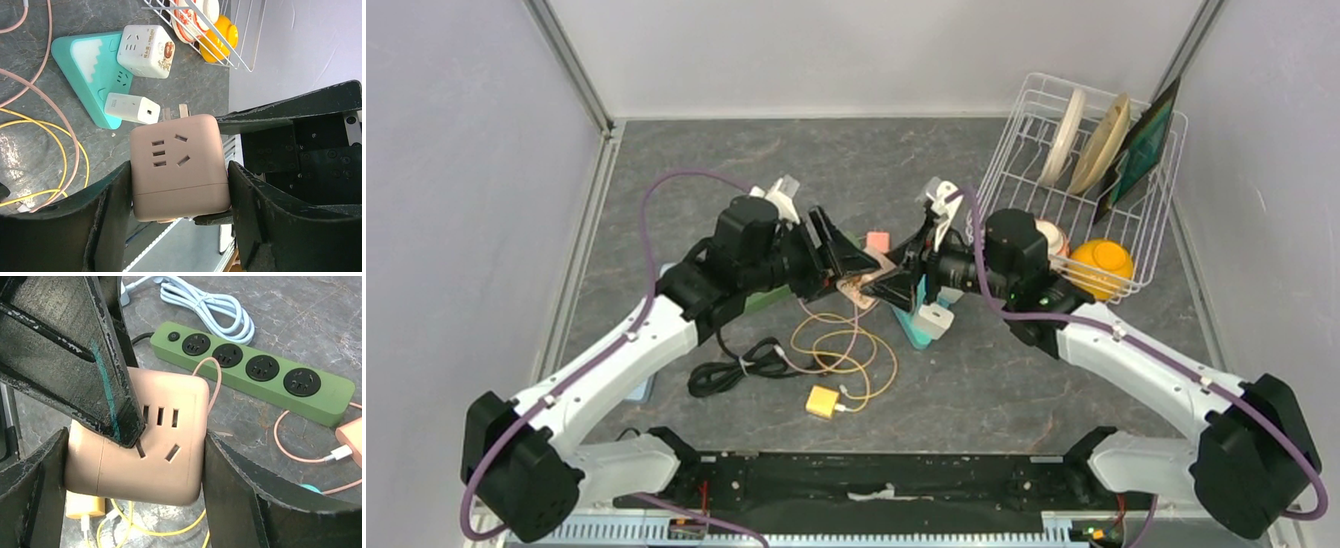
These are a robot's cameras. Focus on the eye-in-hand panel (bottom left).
[INFO] longest extent of the green power strip near [255, 370] (metres): 0.24
[INFO] the green power strip near [255, 370] observed depth (metres): 0.36
[INFO] grip width for the green power strip near [255, 370] (metres): 0.05
